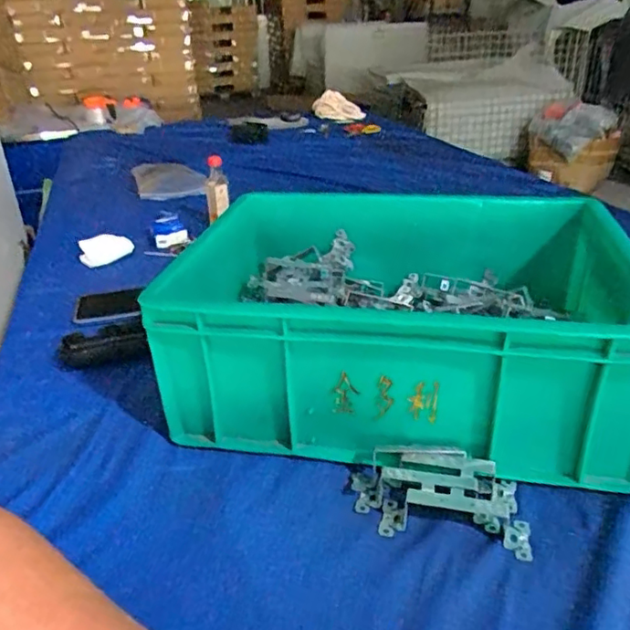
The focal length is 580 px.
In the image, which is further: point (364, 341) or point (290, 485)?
point (290, 485)

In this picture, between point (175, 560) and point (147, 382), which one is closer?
point (175, 560)

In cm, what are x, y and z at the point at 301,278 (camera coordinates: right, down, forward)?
(-1.5, -4.1, 63.4)

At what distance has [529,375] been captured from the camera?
0.416 meters

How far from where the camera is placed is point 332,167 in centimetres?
154.4

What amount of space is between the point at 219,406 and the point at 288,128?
1312mm

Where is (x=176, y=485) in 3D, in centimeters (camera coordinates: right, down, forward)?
(-11.8, 14.6, 49.4)

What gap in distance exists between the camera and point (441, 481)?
0.429 m

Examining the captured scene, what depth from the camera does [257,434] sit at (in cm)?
49.6

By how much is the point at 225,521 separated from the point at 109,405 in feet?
0.598

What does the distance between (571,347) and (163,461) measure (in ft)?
1.131

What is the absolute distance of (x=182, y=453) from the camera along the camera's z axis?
0.507 meters

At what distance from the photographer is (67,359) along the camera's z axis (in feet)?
2.015

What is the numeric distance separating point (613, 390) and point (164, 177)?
100.1cm

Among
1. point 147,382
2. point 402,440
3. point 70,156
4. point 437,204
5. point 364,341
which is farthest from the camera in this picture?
point 70,156

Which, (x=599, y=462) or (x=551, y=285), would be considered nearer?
(x=599, y=462)

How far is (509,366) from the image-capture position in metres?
0.413

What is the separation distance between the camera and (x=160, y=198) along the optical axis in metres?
1.163

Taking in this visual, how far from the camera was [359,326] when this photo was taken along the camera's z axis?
0.419m

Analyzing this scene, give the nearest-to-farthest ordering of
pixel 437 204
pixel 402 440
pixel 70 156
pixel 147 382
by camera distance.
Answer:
pixel 402 440, pixel 147 382, pixel 437 204, pixel 70 156

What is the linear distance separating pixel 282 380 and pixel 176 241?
1.682 ft

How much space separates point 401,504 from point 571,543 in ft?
0.395

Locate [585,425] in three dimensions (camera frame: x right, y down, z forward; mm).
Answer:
(201, 82, 430)
